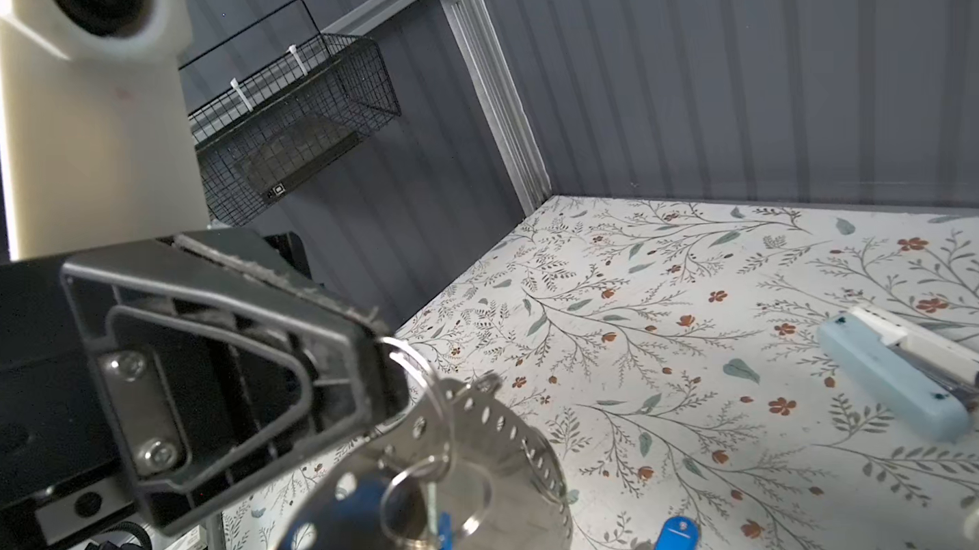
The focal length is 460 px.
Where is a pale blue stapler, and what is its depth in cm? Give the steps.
Position in the image: (919, 373)
Endpoints: (898, 418), (937, 334)
Apparent span = sqrt((937 - 898)^2 + (418 - 334)^2) = 93 px
Actual span ≈ 5.8 cm
Distance from the camera = focal length * actual span / apparent span = 460 * 5.8 / 93 = 28.7 cm
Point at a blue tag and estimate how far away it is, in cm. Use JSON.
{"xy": [677, 541], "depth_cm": 31.3}
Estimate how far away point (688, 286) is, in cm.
48.9
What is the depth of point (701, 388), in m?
0.393
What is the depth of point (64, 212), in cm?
11.9
